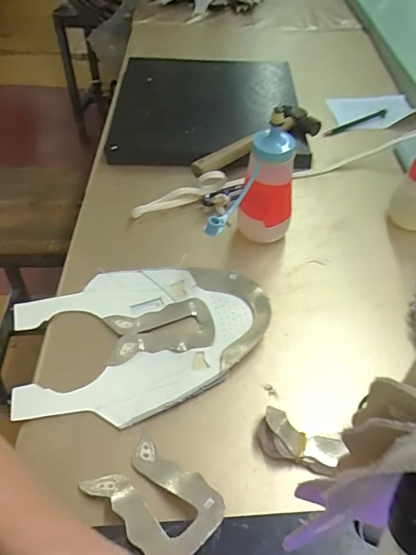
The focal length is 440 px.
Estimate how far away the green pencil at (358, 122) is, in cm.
74.8
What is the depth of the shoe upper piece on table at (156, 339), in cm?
44.6
